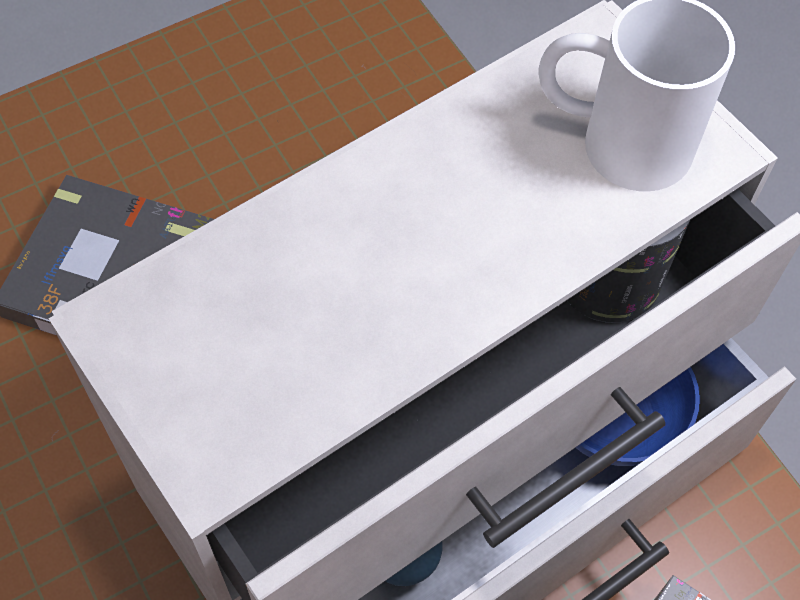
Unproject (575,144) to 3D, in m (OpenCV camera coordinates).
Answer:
(0.110, -0.097, 0.747)

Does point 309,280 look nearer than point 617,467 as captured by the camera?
Yes

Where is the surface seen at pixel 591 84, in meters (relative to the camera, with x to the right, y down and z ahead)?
(0.123, -0.139, 0.770)

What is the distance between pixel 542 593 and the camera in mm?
863

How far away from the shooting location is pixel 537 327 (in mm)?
837

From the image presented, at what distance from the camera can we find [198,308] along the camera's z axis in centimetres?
68.6

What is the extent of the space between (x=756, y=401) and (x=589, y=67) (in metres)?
0.258

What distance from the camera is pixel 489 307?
68.9cm

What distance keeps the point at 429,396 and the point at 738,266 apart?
22.3cm

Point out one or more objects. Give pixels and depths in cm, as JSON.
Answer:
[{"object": "mug", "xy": [639, 109], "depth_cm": 66.7}]

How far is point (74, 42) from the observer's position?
211.9cm

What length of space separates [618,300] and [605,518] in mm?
145

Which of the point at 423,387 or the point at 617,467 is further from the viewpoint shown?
the point at 617,467

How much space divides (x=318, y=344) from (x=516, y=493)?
308 mm

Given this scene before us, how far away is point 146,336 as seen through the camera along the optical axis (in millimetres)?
677

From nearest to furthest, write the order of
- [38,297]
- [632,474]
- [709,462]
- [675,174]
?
1. [675,174]
2. [632,474]
3. [709,462]
4. [38,297]

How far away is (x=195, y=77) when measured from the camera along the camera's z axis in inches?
44.43

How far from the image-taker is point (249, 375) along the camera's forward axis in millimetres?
666
